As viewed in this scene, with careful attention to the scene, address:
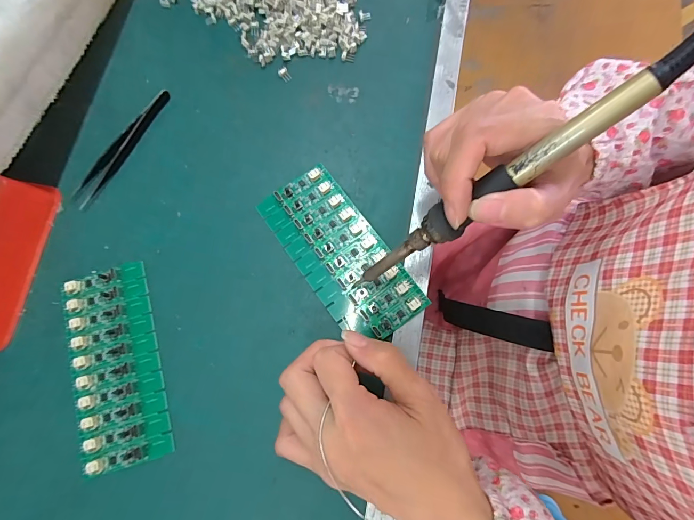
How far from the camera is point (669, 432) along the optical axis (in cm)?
17.5

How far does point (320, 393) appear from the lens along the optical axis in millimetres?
201

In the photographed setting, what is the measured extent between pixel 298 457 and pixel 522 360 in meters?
0.221

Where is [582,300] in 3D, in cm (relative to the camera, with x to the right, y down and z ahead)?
(16.1, 2.8, 24.3)

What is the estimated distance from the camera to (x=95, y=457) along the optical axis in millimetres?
239

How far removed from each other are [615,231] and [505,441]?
23.0 centimetres

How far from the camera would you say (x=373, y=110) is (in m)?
0.296

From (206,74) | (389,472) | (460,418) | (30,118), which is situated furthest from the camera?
(460,418)

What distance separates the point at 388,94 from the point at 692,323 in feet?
0.825

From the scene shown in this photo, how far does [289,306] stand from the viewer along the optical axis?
26.3 centimetres

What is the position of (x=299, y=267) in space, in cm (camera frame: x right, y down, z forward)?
(-3.6, 0.6, 26.8)

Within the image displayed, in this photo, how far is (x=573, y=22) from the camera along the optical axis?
1.283m

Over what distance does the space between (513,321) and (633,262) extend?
112mm

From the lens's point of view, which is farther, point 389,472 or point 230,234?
point 230,234

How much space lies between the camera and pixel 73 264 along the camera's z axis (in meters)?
0.272

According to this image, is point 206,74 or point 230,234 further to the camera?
point 206,74

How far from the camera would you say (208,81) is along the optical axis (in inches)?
12.02

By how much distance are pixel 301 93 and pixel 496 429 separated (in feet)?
1.215

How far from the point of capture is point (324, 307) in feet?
0.850

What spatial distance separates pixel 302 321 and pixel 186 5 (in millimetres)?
304

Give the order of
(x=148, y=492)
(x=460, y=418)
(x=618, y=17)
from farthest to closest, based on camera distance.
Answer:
(x=618, y=17) > (x=460, y=418) > (x=148, y=492)

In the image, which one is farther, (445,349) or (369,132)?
(445,349)

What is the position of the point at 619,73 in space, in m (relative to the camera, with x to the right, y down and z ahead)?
(0.190, -0.130, 0.248)
